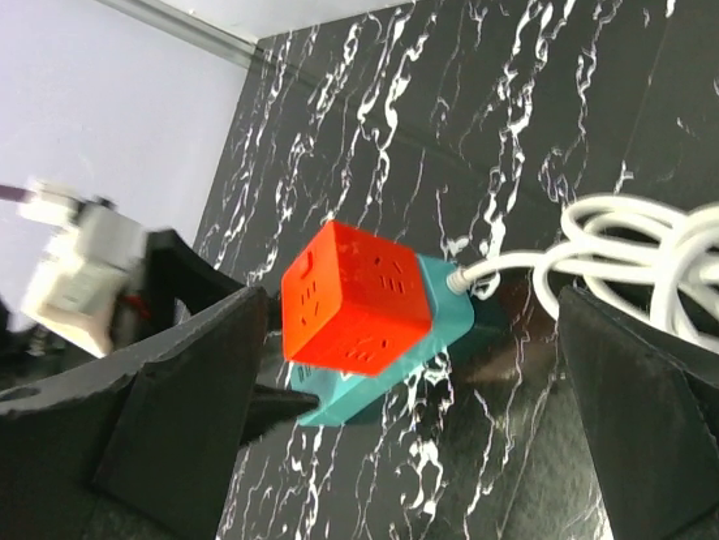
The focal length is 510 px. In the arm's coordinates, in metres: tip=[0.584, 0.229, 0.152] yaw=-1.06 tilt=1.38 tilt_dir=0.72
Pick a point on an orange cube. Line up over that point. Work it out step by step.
Orange cube: pixel (354, 304)
Spot straight below the gripper: (624, 356)
Error right in the picture ≈ -0.090 m
Error up in the picture ≈ 0.026 m
Picture right, in the arm's axes = (cos(yaw), sin(yaw)) = (cos(-1.06), sin(-1.06)) = (0.489, -0.872)
Picture up, in the arm's axes = (-sin(yaw), cos(yaw)) = (0.872, 0.489)
Move = error right · picture right + error up · picture up = -0.090 · (0.489, -0.872) + 0.026 · (0.872, 0.489) = (-0.021, 0.091) m
Target = tip + move = (0.584, 0.229) + (-0.021, 0.091) = (0.563, 0.320) m
Length of the move = √((-0.021)² + 0.091²) = 0.093 m
Already lined up (within 0.02 m)? 0.093 ≥ 0.02, so no
